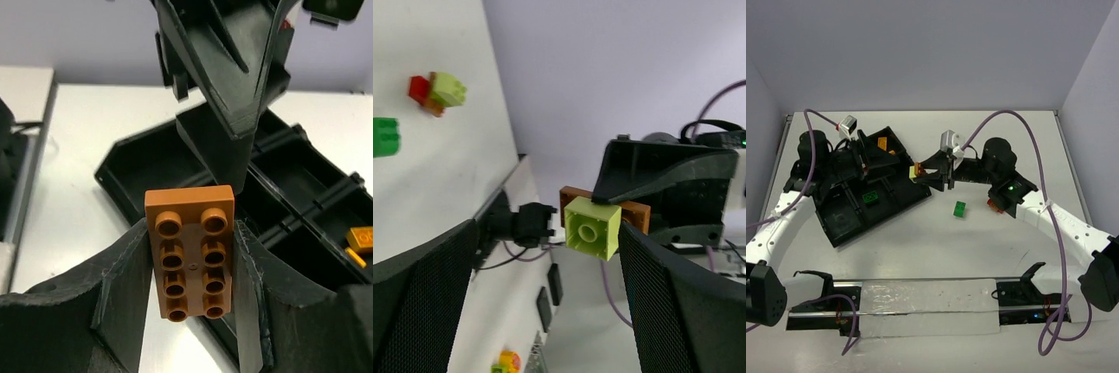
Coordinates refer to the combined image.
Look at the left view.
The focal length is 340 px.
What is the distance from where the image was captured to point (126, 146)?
19.54 inches

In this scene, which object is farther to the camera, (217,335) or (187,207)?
(217,335)

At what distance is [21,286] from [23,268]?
0.081 ft

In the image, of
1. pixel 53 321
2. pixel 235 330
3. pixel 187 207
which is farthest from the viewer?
pixel 235 330

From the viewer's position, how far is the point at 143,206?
515 millimetres

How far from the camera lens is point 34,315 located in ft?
0.158

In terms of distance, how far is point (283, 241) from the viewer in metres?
0.420

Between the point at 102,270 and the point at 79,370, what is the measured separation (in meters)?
0.026

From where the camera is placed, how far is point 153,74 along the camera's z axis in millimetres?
734

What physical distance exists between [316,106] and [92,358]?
74.2 cm

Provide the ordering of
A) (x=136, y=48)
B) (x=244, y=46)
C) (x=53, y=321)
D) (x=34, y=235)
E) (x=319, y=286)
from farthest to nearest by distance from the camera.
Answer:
(x=136, y=48), (x=34, y=235), (x=244, y=46), (x=319, y=286), (x=53, y=321)

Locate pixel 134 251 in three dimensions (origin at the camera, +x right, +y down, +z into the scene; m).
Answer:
(-0.016, 0.020, 0.108)

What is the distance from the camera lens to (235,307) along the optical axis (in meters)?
0.118

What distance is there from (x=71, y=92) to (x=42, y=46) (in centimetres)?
10.1

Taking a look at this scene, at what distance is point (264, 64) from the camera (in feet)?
0.565

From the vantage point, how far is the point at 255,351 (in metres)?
0.072

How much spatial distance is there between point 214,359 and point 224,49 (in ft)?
1.157

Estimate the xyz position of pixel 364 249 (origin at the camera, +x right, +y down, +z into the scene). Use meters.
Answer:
(0.261, 0.093, 0.483)

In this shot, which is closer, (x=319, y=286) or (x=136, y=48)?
(x=319, y=286)

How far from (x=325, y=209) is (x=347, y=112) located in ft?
1.208

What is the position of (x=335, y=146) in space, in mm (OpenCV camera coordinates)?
(290, -79, 645)

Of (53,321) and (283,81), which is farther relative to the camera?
(283,81)

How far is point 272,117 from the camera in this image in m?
0.609
